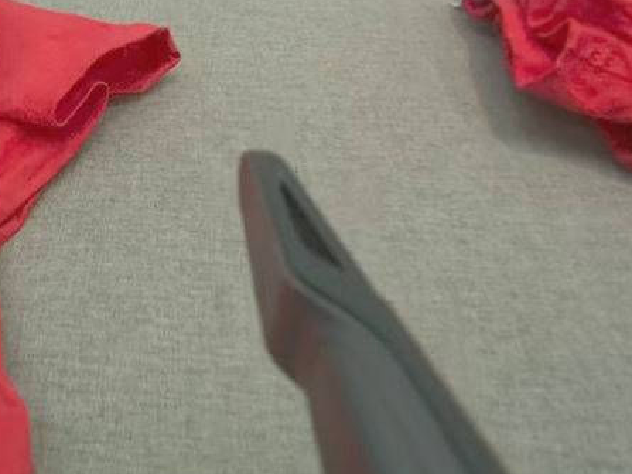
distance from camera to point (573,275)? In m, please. about 0.235 metres
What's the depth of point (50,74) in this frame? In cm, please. about 22.5 centimetres
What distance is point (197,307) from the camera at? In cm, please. about 19.9 centimetres
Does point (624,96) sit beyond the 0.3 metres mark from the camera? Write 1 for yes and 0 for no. 0
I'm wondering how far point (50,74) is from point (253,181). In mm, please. about 156 millimetres
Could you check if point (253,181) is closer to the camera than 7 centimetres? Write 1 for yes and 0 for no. 0
